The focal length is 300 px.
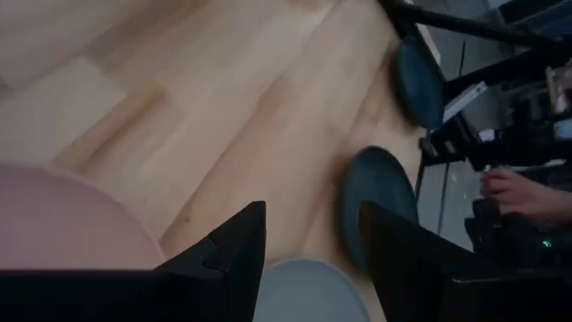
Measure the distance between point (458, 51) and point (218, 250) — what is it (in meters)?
4.83

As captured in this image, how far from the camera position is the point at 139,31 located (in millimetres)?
255

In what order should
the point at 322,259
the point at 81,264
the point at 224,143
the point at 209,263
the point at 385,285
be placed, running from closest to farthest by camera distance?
the point at 209,263, the point at 385,285, the point at 81,264, the point at 224,143, the point at 322,259

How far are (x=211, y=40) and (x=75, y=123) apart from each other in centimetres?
15.4

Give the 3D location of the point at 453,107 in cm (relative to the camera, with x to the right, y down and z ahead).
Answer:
(37.5, -12.1, 65.4)

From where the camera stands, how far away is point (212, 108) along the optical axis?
0.948 feet

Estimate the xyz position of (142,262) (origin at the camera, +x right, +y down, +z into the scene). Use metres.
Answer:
(-0.108, 0.076, 0.222)

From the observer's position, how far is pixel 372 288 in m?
0.41

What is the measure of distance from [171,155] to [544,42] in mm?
687

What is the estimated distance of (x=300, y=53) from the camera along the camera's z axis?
0.40 metres

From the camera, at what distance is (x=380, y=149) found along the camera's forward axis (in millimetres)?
437

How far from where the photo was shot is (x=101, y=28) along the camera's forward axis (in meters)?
0.23

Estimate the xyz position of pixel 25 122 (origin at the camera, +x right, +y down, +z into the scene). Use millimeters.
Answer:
(-169, -25, 192)

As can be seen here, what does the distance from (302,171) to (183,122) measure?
152 mm

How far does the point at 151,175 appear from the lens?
238 mm

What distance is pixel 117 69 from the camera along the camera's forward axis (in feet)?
0.78

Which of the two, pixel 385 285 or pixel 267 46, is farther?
pixel 267 46

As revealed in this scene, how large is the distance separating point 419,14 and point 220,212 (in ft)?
1.95

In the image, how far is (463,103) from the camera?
0.66m

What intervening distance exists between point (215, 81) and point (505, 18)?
647.4cm

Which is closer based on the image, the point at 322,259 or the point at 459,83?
the point at 322,259

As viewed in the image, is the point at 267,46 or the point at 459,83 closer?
the point at 267,46

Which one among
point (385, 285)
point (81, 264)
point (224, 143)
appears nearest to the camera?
point (385, 285)
